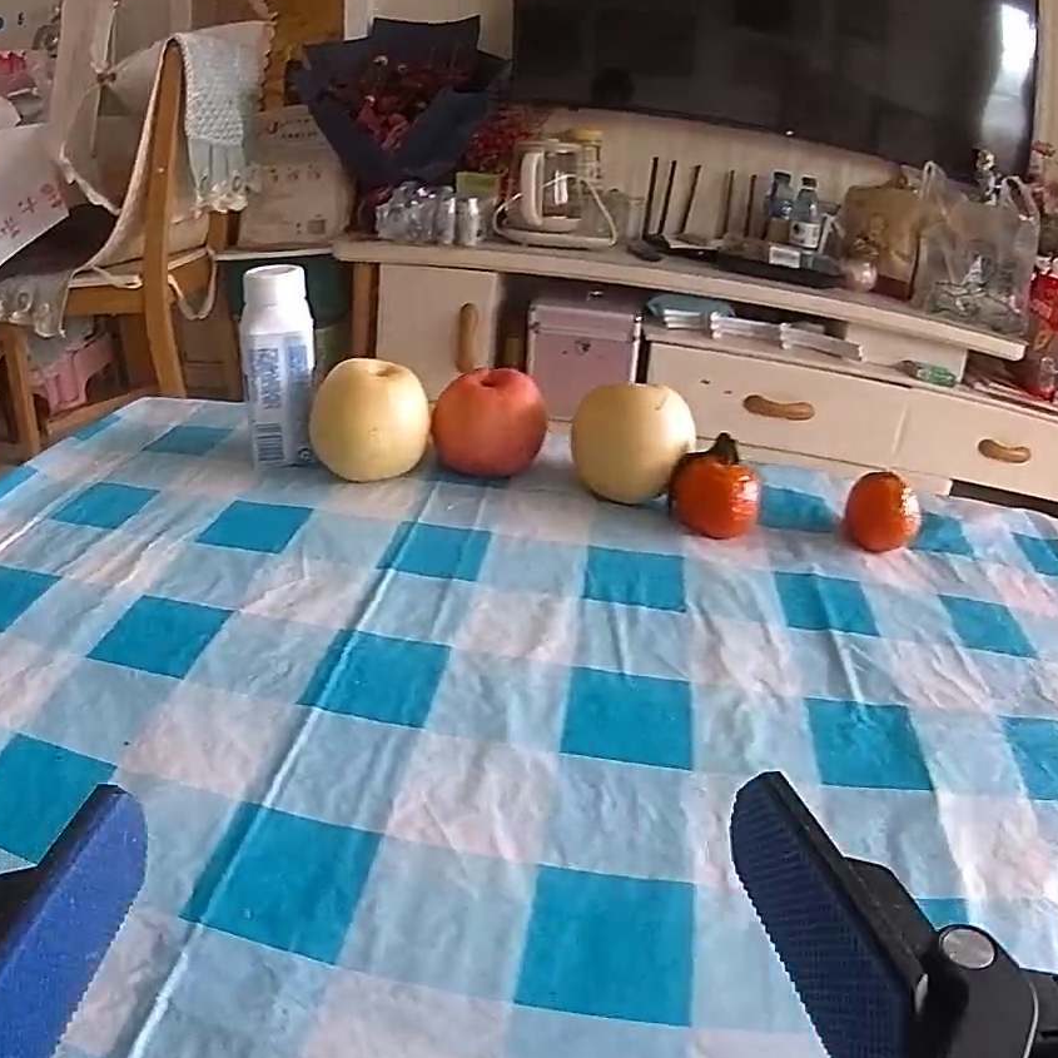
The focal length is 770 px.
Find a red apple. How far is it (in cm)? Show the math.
Pixel: (486, 417)
Edge pixels: (432, 423), (546, 423)
Apparent size = 546 - 432 = 114 px
Real size ~ 7.4 cm
Distance = focal length * real size / apparent size = 770 * 7.4 / 114 = 50.0 cm
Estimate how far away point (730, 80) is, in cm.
130.1
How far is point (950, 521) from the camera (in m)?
0.475
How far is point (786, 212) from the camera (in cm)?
138.7
